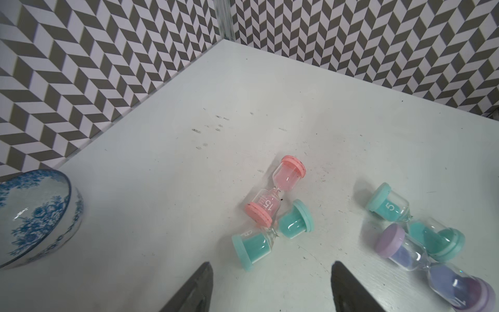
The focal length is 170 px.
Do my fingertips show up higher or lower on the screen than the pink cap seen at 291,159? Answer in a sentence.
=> The fingertips are lower in the picture.
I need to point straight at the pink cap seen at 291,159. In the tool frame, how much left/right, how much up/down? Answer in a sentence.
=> To line the gripper up with the pink cap seen at 291,159 in its own frame, it should move 4.8 cm to the right and 2.7 cm down.
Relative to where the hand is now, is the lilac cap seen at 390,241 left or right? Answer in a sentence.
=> The lilac cap seen at 390,241 lies to the gripper's right.
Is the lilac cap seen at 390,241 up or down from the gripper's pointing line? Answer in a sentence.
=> For pointing at the lilac cap seen at 390,241, the required vertical shift in the end effector's frame is down.
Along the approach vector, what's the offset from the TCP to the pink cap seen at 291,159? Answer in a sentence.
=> Ignoring sideways offset, the pink cap seen at 291,159 is ahead of the fingertips along the gripper's pointing direction by 17.9 cm.
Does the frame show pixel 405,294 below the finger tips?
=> Yes.
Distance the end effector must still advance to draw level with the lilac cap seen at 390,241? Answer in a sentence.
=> Measured along the approach axis, the fingertips are short of the lilac cap seen at 390,241 by 8.6 cm.
